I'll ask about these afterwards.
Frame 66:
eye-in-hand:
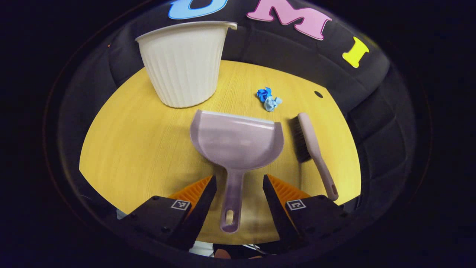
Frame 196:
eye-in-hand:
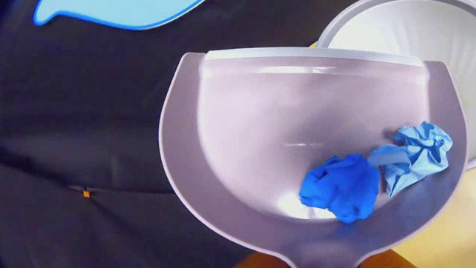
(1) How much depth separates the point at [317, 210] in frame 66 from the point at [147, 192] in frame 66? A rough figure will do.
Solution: 3 inches
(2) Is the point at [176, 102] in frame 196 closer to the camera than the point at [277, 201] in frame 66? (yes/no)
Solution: No
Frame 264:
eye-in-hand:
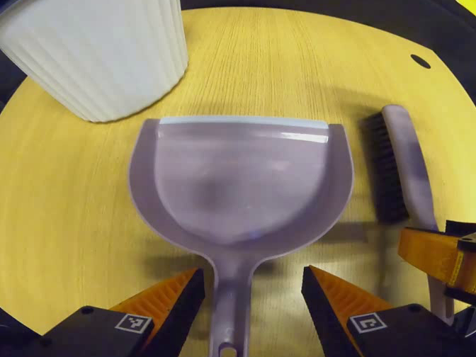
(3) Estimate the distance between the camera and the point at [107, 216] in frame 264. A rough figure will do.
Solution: 6 inches
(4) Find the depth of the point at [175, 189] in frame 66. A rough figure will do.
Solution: 6 inches
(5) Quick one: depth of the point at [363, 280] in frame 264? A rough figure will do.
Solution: 5 inches
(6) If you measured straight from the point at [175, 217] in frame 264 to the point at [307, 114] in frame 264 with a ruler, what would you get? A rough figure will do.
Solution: 6 inches
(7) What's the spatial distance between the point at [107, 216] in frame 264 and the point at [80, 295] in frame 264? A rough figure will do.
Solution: 4 inches
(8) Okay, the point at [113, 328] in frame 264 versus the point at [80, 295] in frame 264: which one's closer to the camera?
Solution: The point at [113, 328] in frame 264
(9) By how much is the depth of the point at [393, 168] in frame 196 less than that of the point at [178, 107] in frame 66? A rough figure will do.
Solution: 5 inches
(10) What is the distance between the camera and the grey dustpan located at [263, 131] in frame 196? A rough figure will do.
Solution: 6 inches
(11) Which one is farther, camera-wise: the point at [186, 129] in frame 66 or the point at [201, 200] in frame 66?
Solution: The point at [186, 129] in frame 66
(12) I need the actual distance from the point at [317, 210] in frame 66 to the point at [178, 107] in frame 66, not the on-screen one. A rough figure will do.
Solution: 11 inches
